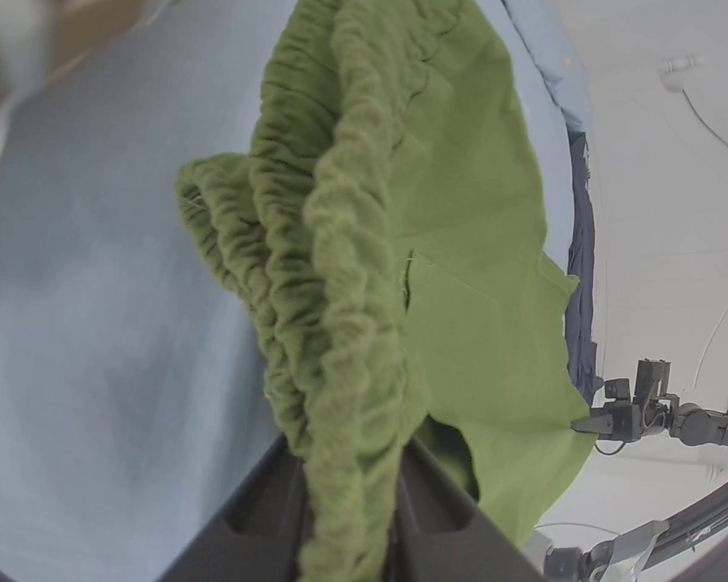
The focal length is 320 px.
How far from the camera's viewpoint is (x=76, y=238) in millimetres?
70

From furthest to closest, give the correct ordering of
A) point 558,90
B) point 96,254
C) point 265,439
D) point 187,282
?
1. point 558,90
2. point 265,439
3. point 187,282
4. point 96,254

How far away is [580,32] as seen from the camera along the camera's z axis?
43.64 inches

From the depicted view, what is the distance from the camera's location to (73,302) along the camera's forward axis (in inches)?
2.78

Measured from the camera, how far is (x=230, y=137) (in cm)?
10.3

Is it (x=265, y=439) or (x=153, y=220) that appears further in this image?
(x=265, y=439)

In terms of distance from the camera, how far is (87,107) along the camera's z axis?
6.6 centimetres

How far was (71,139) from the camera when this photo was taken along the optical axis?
65 mm

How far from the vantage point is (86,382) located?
0.07 meters

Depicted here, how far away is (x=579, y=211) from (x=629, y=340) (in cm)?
50.0

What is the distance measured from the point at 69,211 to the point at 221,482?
0.11 metres

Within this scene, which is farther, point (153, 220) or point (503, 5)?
point (503, 5)

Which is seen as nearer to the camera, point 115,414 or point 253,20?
point 115,414

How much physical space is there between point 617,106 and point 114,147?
4.929ft

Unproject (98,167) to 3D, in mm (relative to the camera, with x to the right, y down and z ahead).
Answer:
(-80, -35, 72)

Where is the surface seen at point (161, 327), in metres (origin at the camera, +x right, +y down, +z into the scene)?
(-0.064, 0.013, 0.090)

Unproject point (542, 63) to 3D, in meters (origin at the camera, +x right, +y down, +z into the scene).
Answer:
(0.390, -0.470, 0.520)

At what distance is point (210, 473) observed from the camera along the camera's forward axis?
0.329ft

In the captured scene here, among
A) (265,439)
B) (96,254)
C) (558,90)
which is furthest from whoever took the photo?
(558,90)

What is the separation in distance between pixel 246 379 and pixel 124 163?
8.5cm

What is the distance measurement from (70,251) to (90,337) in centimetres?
2.6

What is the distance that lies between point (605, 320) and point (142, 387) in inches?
45.64

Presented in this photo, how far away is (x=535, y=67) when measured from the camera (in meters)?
0.52
